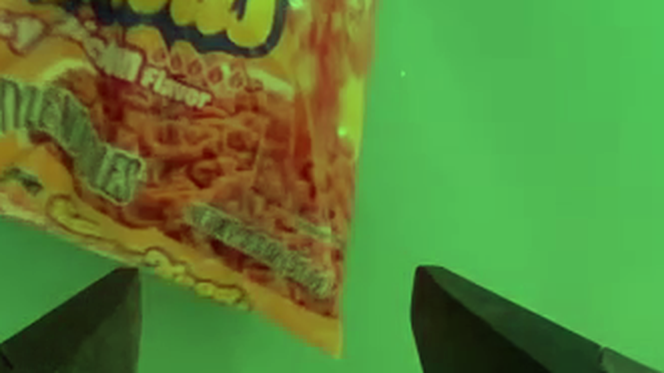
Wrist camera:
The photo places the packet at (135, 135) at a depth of 5 inches.
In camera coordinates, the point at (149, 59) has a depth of 5 inches.
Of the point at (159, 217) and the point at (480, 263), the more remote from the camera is the point at (480, 263).
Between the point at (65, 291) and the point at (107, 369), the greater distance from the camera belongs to the point at (65, 291).
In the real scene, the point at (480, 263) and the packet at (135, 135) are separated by 5 inches, point to point.
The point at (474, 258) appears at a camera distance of 8 inches.
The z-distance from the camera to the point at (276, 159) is 5 inches.
